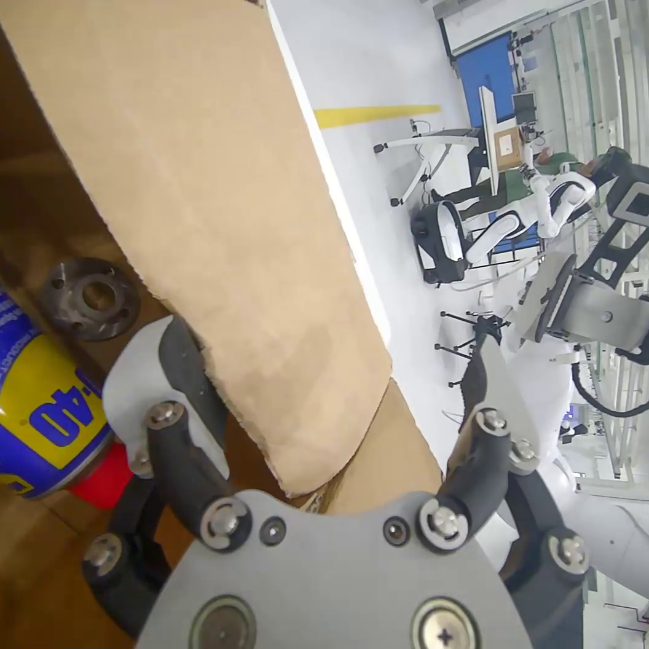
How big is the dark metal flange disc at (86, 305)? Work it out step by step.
Real span ~ 5.3 cm
Edge pixels: (68, 333), (114, 265)
Apparent span = sqrt((114 - 68)**2 + (333 - 265)**2) = 82 px
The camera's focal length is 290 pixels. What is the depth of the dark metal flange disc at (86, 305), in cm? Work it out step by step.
Distance from the camera = focal length * real span / apparent span = 290 * 5.3 / 82 = 18.7 cm
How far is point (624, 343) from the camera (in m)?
0.20
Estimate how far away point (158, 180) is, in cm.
9.6
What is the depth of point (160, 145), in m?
0.10
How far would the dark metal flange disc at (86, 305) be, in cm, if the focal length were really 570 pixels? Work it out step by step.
Distance from the camera = focal length * real span / apparent span = 570 * 5.3 / 82 = 36.8 cm
